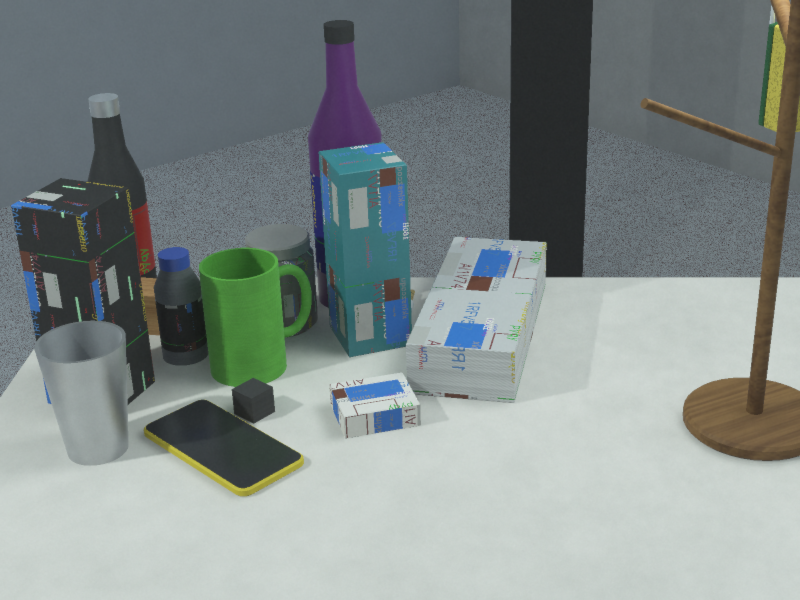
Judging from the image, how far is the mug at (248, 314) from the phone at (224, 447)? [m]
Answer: 0.138
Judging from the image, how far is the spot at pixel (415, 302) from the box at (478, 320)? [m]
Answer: 0.172
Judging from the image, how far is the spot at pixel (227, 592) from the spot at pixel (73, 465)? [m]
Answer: 0.234
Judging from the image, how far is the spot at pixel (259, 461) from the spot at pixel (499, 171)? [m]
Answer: 3.186
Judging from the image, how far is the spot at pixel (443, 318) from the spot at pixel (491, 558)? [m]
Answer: 0.301
